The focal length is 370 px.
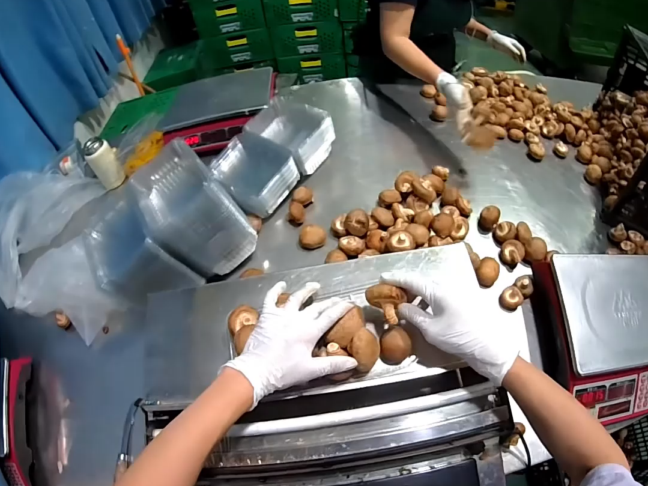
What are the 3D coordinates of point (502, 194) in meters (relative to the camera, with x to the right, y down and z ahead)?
(0.409, -0.123, 0.778)

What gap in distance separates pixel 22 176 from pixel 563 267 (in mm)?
1354

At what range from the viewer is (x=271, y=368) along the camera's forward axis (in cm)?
37.6

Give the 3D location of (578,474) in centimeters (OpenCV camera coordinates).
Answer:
(29.1, 24.9, 28.0)

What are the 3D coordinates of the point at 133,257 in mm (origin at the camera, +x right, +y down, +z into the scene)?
(-304, 15, 536)

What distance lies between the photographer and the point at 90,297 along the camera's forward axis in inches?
25.05

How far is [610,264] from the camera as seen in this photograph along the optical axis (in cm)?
53.2

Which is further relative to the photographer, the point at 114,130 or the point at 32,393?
the point at 114,130

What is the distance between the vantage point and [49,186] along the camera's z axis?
0.833 metres

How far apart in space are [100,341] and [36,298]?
22.0 centimetres

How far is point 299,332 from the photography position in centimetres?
40.8

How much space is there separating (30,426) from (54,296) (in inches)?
12.10

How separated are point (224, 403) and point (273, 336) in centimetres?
9.7

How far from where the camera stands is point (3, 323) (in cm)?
71.6

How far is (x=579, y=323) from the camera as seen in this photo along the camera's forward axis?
489mm

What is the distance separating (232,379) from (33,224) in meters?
0.919

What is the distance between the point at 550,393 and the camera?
1.045 feet

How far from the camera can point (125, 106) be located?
1.506 meters

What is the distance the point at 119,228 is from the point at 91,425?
0.395 metres
